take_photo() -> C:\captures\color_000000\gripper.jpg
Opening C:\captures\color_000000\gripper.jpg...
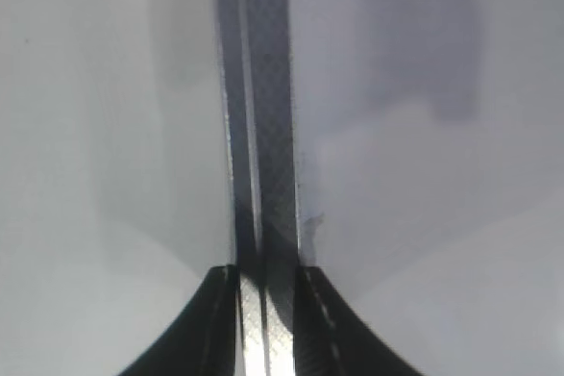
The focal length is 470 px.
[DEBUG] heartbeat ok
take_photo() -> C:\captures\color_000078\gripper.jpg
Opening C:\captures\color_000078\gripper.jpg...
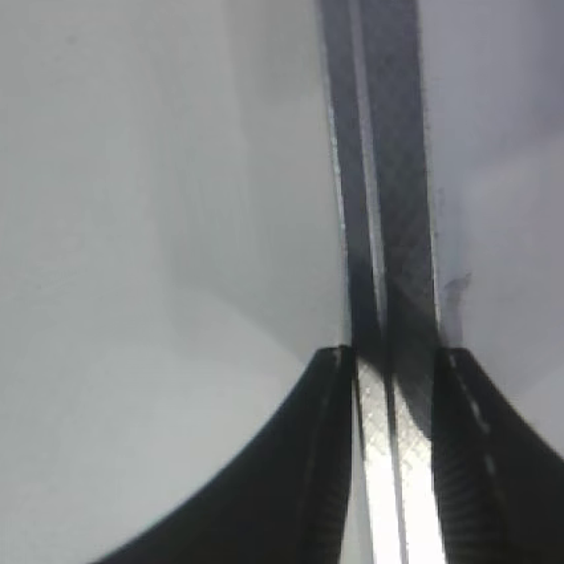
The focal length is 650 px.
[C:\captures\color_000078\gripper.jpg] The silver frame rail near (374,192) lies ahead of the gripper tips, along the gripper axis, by 17 mm.
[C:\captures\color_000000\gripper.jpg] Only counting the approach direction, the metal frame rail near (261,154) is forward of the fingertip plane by 16 mm.
